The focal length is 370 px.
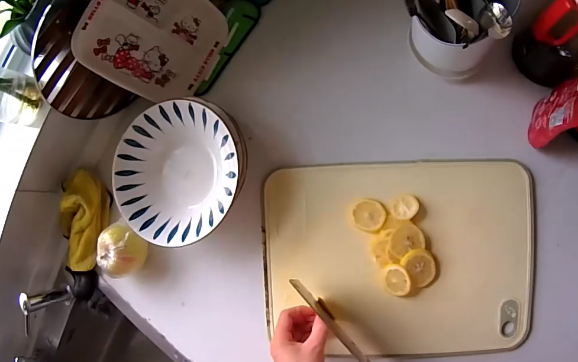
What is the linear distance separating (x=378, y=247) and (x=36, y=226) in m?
0.613

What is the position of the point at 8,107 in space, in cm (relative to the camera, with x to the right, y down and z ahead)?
(-44.9, -13.6, 44.9)

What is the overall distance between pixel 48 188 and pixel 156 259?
0.842ft

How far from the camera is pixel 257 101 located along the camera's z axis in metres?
0.546

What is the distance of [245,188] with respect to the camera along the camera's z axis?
533 millimetres

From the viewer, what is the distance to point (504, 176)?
1.474 feet

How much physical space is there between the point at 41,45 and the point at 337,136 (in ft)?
1.431

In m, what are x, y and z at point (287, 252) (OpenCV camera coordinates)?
(-0.002, 0.101, 0.507)

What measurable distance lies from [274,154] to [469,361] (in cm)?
41.7

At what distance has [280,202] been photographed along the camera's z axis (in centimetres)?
52.0

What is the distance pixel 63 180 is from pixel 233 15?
0.407 metres

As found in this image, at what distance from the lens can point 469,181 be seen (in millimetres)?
462

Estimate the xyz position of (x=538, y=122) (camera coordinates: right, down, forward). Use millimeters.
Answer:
(347, -96, 425)

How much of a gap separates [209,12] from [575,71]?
1.830ft

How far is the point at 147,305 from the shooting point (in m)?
0.567

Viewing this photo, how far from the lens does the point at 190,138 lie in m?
0.519

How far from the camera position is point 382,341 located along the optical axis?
46.7 centimetres

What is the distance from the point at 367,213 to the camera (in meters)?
0.485
